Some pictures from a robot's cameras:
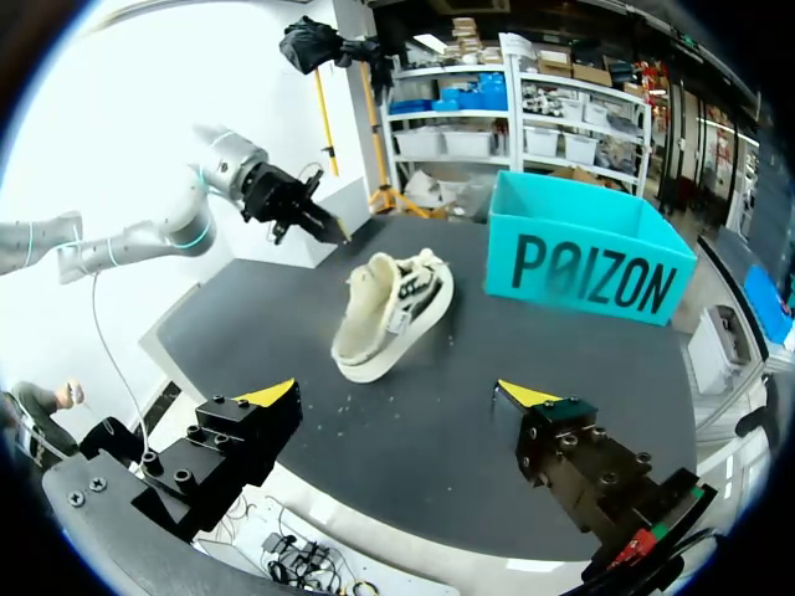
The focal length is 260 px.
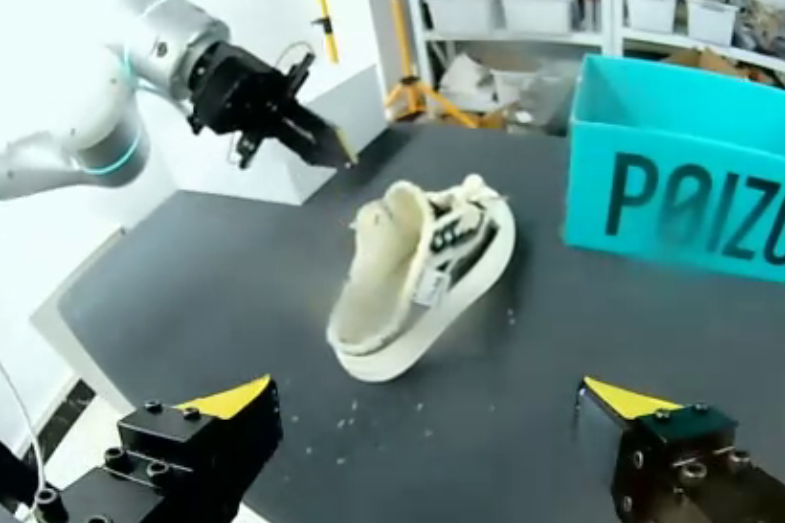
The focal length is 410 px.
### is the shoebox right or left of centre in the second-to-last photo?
right

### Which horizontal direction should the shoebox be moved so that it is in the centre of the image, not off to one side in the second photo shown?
left

